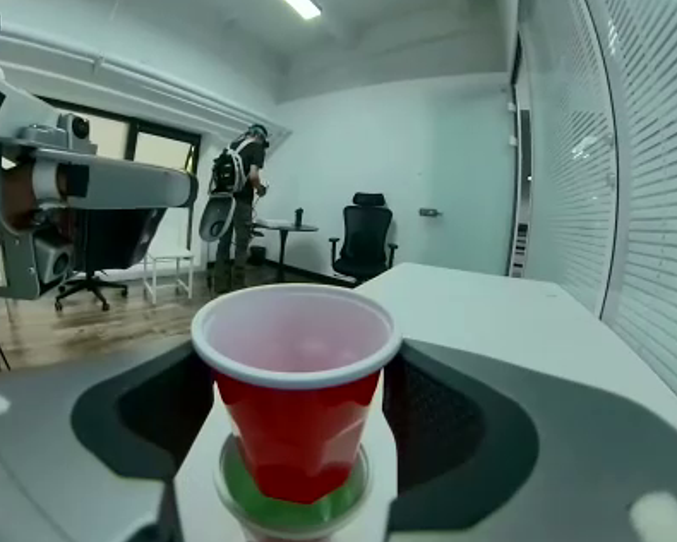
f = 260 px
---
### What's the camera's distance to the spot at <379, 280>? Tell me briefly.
Estimated at 0.82 m.

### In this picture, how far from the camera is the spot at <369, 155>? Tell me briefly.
Around 2.90 m.

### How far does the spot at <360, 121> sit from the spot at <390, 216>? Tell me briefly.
~1.29 m

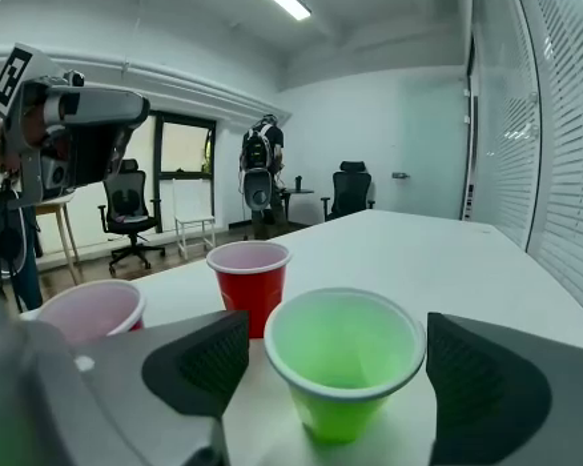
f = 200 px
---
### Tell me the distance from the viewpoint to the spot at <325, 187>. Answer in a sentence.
Its depth is about 3.13 m.

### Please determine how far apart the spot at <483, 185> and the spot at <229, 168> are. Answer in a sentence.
The distance is about 3.48 m.

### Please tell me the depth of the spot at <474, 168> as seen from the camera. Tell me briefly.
Approximately 1.71 m.

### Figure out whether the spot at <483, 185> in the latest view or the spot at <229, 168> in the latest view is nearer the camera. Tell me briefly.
Closer: the spot at <483, 185> in the latest view

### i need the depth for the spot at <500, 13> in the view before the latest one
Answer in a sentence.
It's roughly 1.62 m from the lens.

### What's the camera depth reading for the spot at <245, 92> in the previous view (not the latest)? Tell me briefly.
About 2.95 m from the camera.

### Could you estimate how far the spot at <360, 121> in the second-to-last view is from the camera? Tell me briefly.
Roughly 2.89 m.

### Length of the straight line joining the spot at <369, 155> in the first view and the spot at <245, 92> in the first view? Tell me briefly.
~2.01 m

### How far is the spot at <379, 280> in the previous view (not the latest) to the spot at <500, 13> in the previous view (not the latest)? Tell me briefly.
Somewhere around 3.05 m.

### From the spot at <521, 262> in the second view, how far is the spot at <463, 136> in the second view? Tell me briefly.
Around 2.41 m.

